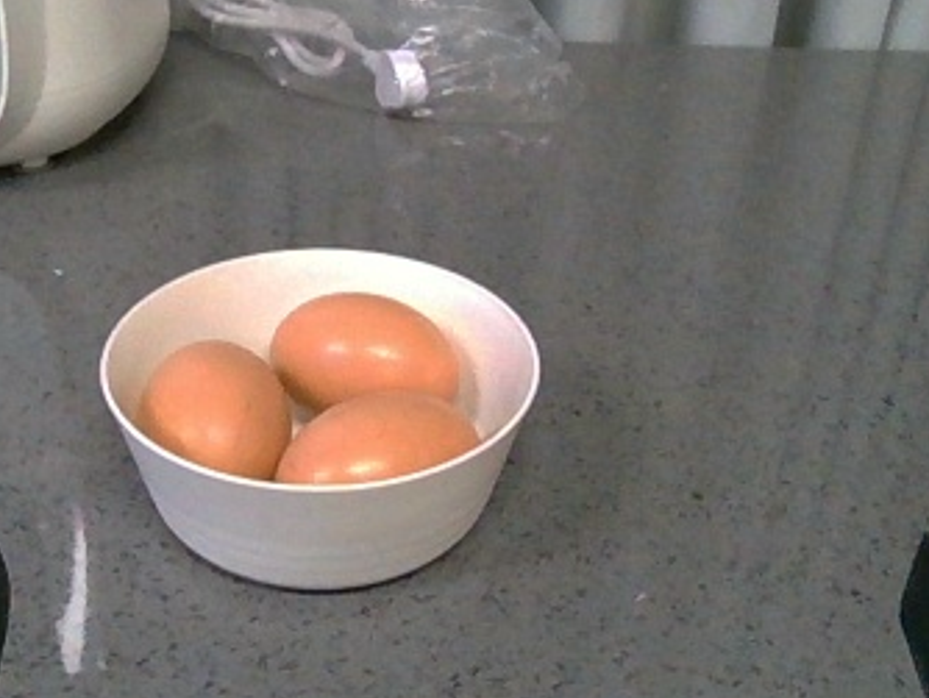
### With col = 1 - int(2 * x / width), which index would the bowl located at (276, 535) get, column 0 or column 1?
Column 1.

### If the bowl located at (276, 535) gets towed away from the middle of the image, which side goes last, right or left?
Right.

